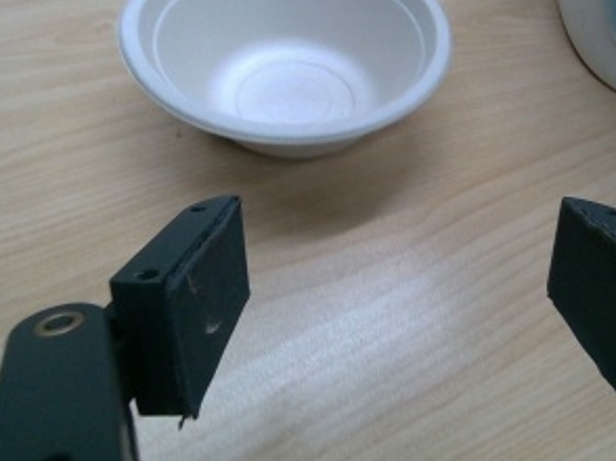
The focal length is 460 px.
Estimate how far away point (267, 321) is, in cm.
16.5
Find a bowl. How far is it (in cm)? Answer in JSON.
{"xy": [288, 63], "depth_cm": 23.6}
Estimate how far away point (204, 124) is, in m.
0.153
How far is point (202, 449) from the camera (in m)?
0.141
